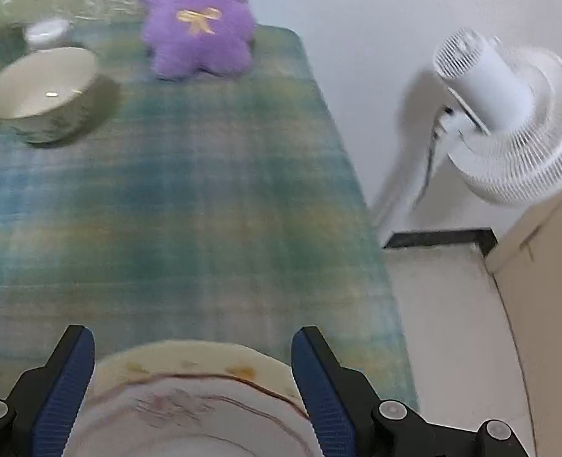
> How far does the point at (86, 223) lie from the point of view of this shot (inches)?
11.8in
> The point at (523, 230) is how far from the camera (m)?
1.095m
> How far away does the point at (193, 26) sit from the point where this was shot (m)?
0.389m
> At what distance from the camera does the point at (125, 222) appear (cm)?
30.5cm
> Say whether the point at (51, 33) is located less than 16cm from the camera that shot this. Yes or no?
no
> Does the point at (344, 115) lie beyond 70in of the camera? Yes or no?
no
